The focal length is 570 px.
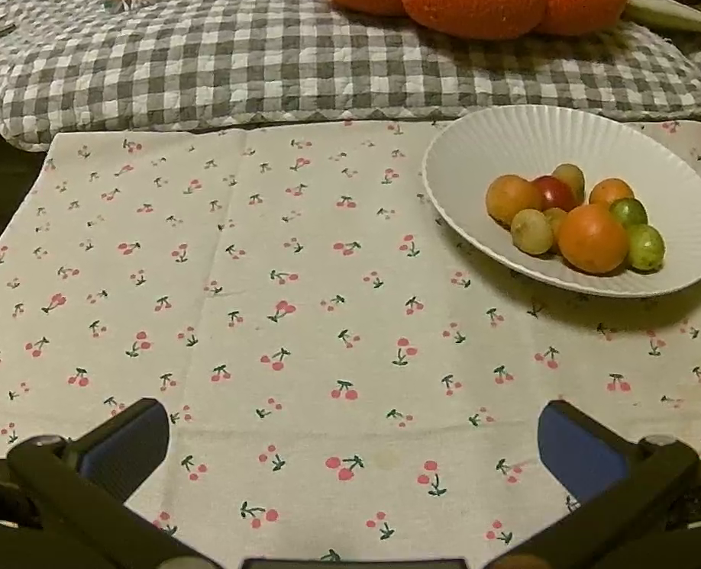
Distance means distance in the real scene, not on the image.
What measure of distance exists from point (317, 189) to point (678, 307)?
268mm

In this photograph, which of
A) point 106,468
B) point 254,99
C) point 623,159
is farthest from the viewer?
point 254,99

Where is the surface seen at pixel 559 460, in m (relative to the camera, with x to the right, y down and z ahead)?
(0.050, 0.042, 0.125)

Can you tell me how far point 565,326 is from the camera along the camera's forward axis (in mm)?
315

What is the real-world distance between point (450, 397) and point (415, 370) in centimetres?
2.5

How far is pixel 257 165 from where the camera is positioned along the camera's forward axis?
1.453ft

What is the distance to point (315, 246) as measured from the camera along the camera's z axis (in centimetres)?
37.4

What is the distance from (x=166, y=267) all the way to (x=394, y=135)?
22.2cm

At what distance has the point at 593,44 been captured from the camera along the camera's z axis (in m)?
0.505

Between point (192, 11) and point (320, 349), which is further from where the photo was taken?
point (192, 11)

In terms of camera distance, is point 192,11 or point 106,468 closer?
point 106,468

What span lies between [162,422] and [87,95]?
439 mm

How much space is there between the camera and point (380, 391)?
292 millimetres

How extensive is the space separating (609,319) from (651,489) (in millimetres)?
264

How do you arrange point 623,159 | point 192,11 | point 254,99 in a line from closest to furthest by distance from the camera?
point 623,159 < point 254,99 < point 192,11

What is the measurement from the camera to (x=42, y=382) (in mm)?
293

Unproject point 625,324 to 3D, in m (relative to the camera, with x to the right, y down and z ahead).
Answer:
(0.165, 0.025, 0.314)

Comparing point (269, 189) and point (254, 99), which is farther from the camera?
point (254, 99)

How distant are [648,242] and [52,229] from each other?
16.29 inches

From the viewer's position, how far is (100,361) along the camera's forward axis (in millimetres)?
305

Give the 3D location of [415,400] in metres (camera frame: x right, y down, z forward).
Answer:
(0.033, 0.059, 0.286)

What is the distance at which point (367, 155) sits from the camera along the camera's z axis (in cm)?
44.5

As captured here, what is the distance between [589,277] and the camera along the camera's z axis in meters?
0.311
